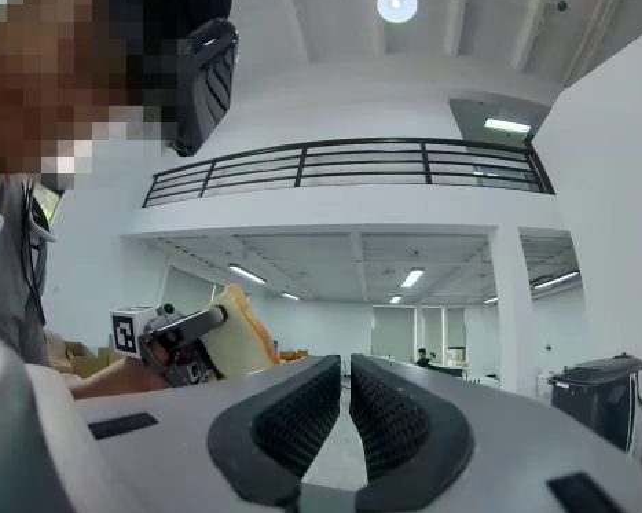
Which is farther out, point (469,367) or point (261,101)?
Point (469,367).
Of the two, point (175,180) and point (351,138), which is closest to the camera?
Point (351,138).
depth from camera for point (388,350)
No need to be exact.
6.0 meters.
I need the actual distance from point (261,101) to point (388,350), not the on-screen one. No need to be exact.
7.2 meters.
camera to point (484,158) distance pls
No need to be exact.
2.0 meters.
